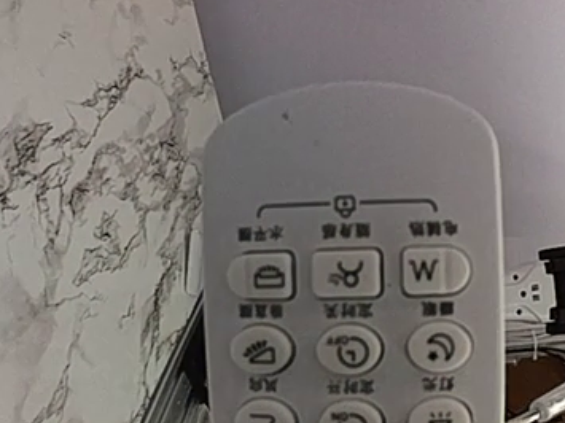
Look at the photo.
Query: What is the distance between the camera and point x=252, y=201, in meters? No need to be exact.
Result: approx. 0.08 meters
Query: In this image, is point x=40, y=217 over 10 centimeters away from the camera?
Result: yes
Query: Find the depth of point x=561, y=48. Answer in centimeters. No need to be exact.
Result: approx. 54 centimeters
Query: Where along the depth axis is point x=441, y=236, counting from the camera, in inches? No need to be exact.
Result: approx. 3 inches
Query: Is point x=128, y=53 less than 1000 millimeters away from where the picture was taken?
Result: yes
